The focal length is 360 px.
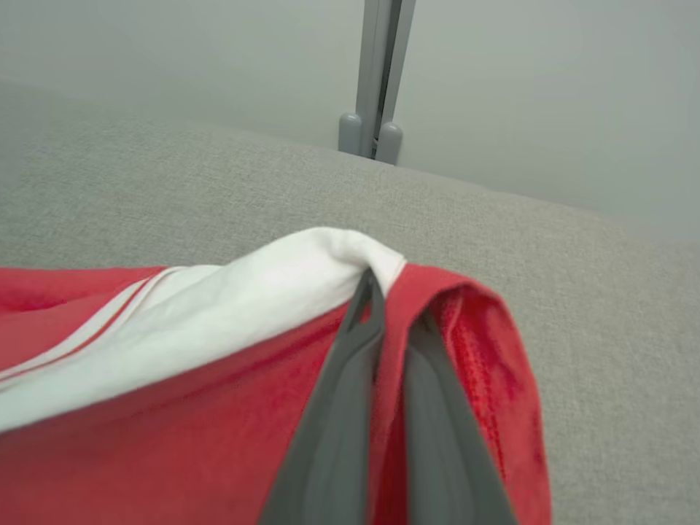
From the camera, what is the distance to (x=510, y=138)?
0.541 meters

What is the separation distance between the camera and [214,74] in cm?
60.7

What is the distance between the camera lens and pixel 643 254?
28.8cm

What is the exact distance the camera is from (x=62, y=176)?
28.1 cm

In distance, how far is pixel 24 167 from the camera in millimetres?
287

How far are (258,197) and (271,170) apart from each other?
0.040 m

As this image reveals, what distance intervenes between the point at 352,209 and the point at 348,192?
0.082ft

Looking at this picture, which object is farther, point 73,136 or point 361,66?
point 361,66

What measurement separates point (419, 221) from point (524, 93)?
0.351 metres

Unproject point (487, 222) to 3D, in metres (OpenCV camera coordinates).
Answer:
(0.118, -0.034, 0.293)

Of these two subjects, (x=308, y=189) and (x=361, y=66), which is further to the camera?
(x=361, y=66)

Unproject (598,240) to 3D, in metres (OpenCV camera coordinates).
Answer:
(0.224, -0.020, 0.295)

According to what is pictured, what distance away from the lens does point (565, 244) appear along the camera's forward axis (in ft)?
0.935

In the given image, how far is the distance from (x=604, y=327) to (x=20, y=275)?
1.205 feet

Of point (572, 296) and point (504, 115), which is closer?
point (572, 296)

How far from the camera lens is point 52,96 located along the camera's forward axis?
1.197 ft

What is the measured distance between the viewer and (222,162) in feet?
1.027

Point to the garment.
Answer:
[146, 378]
